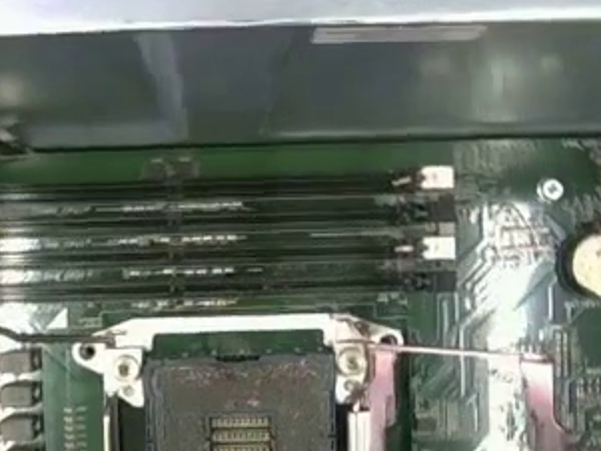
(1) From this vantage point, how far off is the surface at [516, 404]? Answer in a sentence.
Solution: The surface at [516, 404] is at a depth of 25.8 cm.
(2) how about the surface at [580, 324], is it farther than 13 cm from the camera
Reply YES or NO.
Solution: YES.
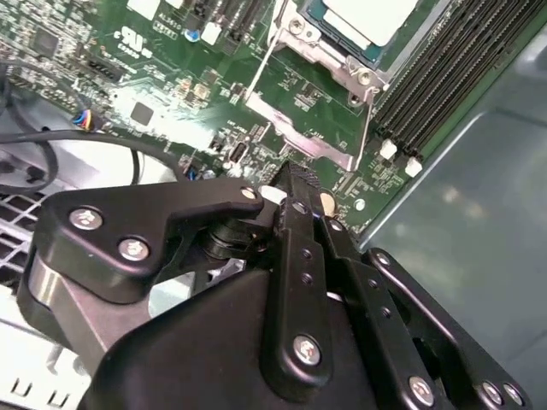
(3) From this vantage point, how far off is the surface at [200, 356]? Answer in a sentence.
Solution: The surface at [200, 356] is at a depth of 6.2 cm.
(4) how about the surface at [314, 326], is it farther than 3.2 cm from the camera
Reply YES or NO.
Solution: YES.
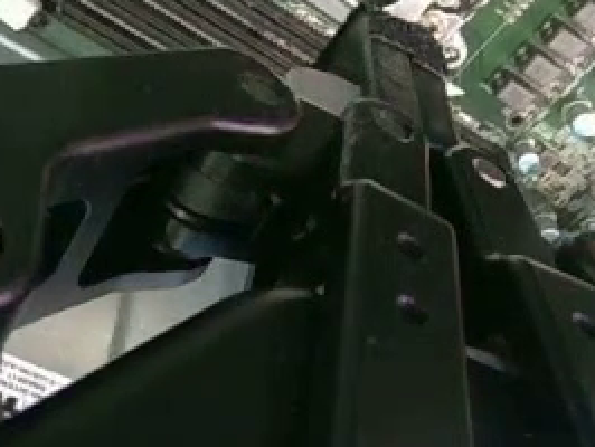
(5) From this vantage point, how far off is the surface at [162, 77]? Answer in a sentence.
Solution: The surface at [162, 77] is at a depth of 10.6 cm.
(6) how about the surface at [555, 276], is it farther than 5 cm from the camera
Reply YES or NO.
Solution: YES.
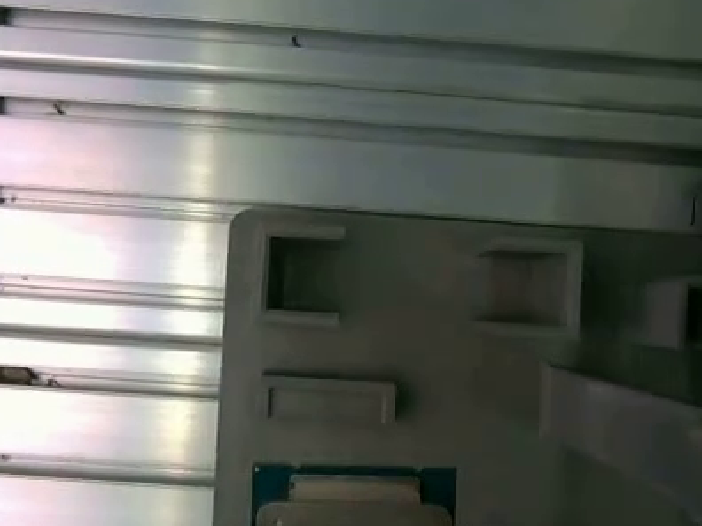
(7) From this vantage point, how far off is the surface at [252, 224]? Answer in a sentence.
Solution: The surface at [252, 224] is at a depth of 30.0 cm.
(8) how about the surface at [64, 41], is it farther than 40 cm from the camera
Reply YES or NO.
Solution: NO.
